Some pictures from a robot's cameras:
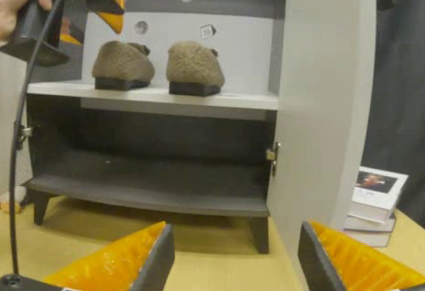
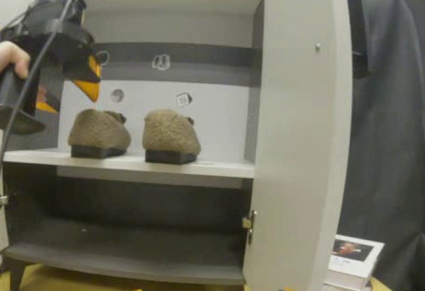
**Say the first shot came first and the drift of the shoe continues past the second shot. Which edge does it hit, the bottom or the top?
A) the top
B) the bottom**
B) the bottom

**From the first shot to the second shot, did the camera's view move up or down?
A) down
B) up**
B) up

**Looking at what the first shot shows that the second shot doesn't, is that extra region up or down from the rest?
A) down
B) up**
A) down

